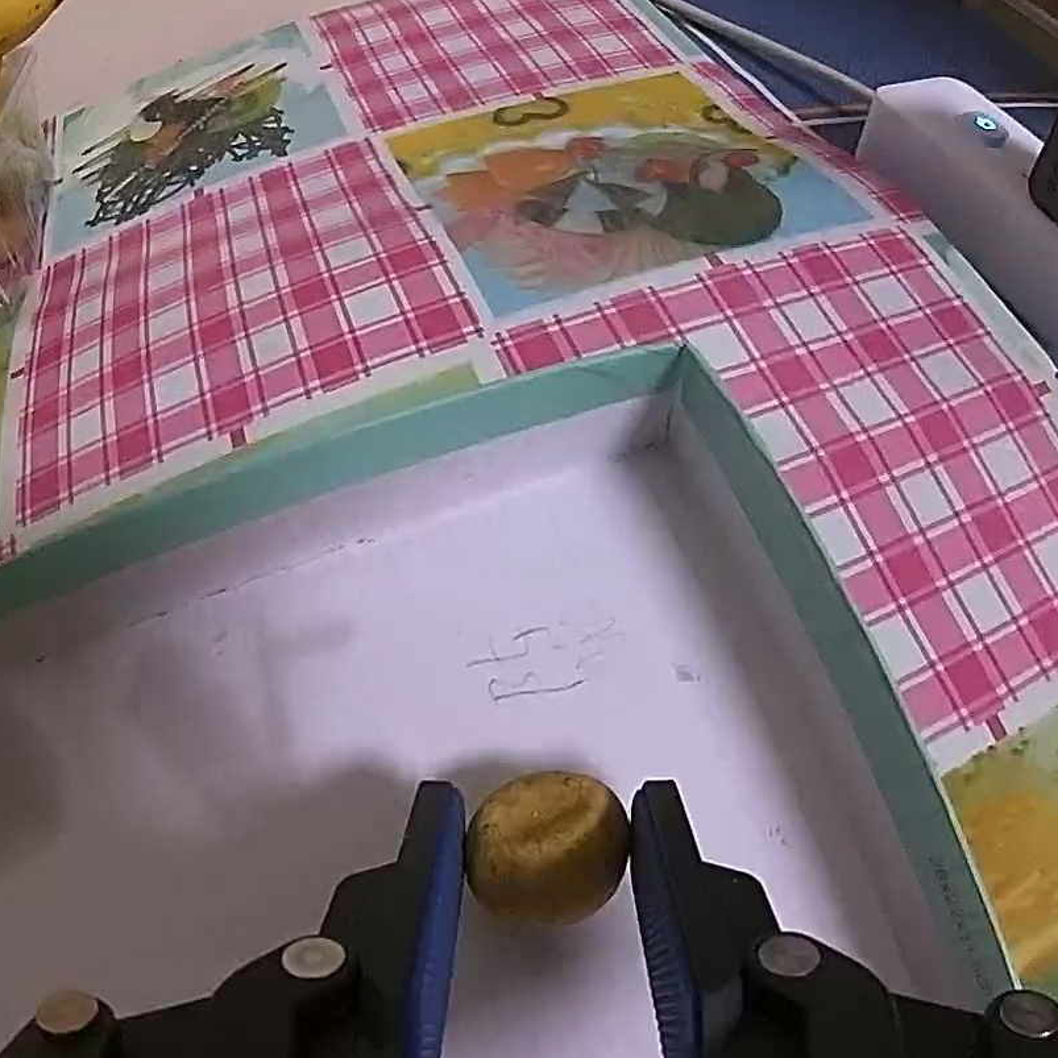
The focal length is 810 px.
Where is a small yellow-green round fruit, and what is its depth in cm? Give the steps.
Location: (546, 847)
Edge pixels: (540, 925), (555, 771)
Size in pixels = √((555 − 540)² + (925 − 771)²) = 155 px
Actual size ≈ 2.3 cm
Distance = focal length × actual size / size in pixels = 810 × 2.3 / 155 = 12.0 cm
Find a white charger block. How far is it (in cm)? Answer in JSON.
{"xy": [1030, 222], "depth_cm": 17.6}
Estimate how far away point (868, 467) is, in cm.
16.5
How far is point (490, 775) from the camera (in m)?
0.140
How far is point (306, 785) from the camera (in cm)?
14.0
